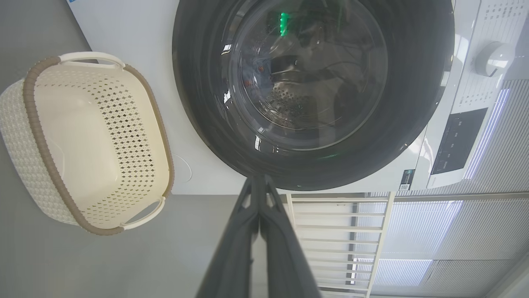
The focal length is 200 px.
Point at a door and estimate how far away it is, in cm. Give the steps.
Location: (198, 83)
Opposite edges: (179, 95), (438, 95)
Span in pixels = 438 - 179 = 259 px
Physical span ~ 46.0 cm
Distance from the camera = focal length * physical span / span in pixels = 200 * 46.0 / 259 = 35.5 cm
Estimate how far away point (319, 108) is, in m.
0.441
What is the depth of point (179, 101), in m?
0.454
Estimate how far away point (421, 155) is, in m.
0.406
